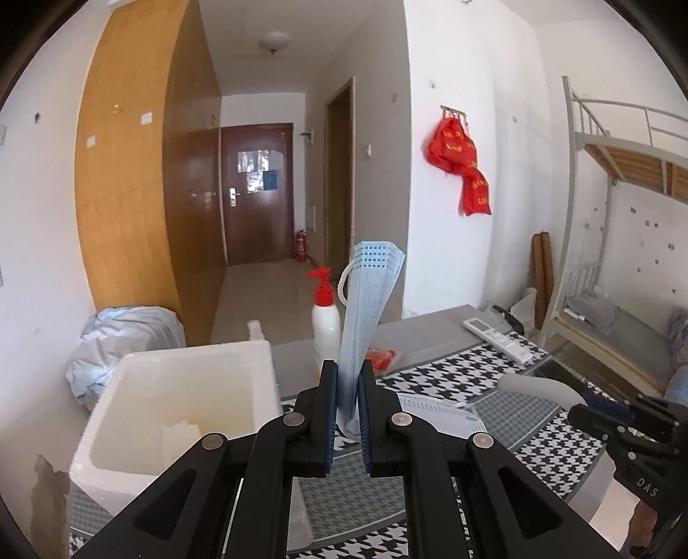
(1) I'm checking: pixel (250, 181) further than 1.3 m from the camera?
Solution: yes
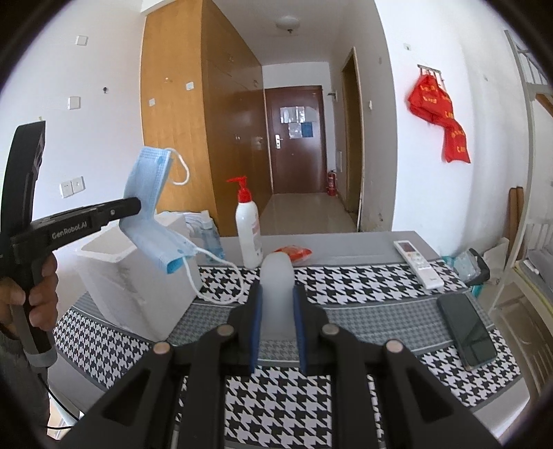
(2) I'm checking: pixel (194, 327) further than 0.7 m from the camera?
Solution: no
